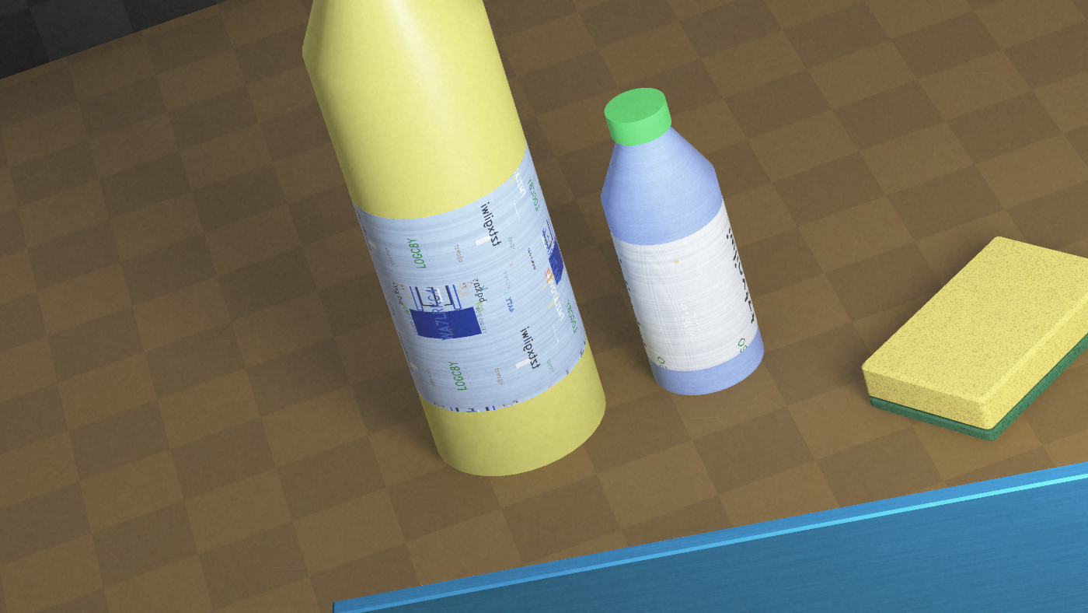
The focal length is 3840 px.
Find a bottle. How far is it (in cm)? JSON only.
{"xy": [677, 251], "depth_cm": 184.5}
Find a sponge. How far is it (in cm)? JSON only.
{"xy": [985, 341], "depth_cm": 182.3}
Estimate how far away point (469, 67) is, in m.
1.767
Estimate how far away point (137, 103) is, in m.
2.283
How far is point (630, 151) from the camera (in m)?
1.832
